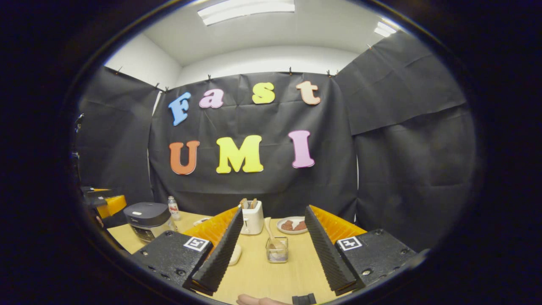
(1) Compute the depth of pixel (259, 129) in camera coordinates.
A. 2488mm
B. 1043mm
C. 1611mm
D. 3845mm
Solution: B
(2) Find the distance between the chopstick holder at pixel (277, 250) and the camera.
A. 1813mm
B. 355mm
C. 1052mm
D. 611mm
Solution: B
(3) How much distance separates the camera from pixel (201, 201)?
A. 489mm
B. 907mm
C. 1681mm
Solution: B
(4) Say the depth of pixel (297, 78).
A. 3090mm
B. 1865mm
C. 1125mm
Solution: C
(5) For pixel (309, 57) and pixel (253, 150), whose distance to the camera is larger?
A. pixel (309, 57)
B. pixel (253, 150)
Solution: A
